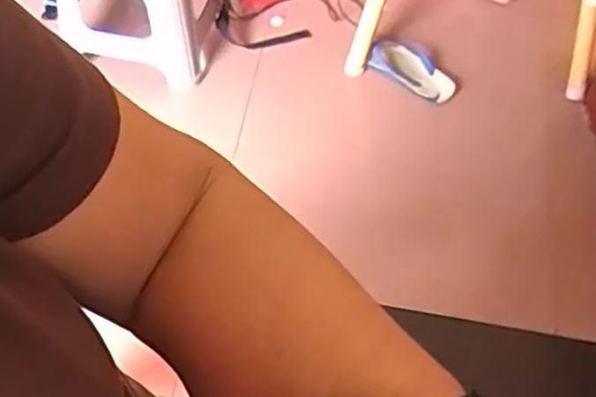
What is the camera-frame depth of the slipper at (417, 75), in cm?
146.3
